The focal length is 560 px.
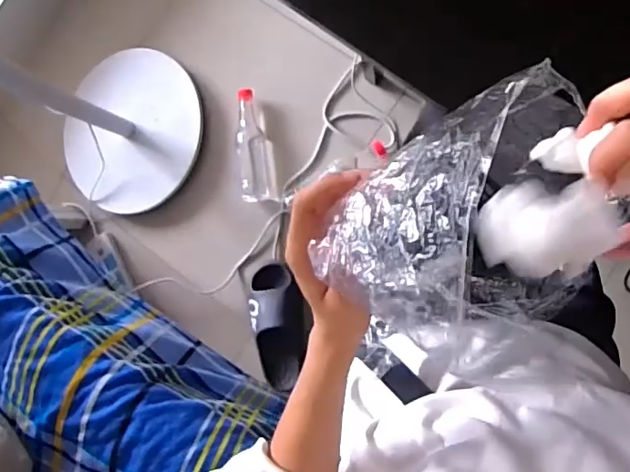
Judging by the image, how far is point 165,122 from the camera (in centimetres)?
116.6

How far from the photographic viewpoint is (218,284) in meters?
1.20

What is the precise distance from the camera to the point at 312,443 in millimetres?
461

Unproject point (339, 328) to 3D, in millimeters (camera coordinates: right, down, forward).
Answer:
(17, 68, 412)

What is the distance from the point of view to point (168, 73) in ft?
3.84

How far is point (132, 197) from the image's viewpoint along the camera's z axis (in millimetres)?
1202

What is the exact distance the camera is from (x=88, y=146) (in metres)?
1.19

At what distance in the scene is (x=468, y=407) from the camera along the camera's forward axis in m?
0.52

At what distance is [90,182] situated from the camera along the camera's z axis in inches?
48.00

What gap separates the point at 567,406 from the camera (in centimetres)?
48.9

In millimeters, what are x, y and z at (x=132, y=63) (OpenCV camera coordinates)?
(-424, -357, 1162)

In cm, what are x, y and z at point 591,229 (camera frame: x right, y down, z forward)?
(12.6, -0.2, 23.5)

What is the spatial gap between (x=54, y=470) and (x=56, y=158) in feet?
2.48
